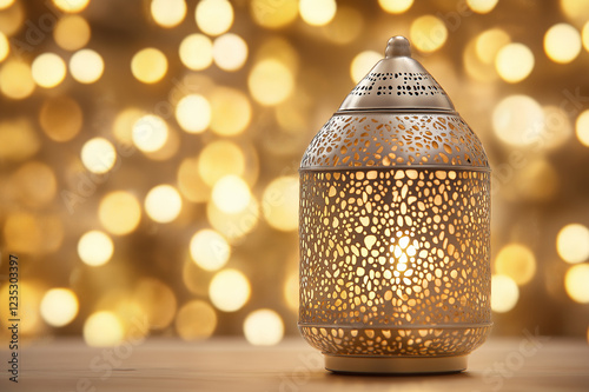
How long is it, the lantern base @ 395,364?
10.6 cm.
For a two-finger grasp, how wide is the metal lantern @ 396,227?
13.9 cm.
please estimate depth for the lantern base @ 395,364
106.4 cm.
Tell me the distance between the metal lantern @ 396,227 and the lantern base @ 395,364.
10.2 cm.
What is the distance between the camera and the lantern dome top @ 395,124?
107.3 cm.
